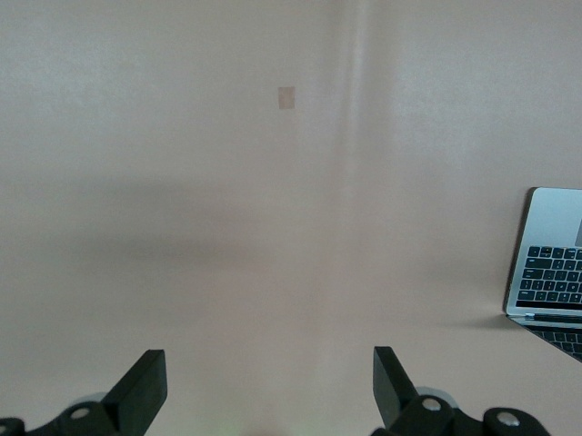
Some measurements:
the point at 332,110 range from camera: 0.49 metres.
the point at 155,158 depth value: 0.51 metres.
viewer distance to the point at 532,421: 0.09 metres.
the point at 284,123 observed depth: 0.50 metres.
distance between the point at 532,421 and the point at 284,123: 0.45 metres.
